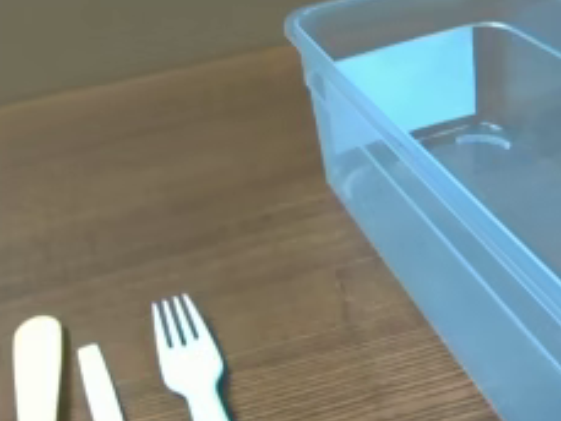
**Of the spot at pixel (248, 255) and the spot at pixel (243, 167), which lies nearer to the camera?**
spot at pixel (248, 255)

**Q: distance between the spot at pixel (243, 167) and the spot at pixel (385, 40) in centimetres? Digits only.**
11.8

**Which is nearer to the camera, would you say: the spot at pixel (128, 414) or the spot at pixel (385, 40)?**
spot at pixel (128, 414)

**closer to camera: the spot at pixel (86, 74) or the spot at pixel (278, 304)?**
spot at pixel (278, 304)

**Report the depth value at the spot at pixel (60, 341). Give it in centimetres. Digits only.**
38.0

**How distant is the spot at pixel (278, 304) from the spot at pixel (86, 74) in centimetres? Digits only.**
31.0

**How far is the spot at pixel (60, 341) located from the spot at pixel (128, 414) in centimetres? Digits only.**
6.3

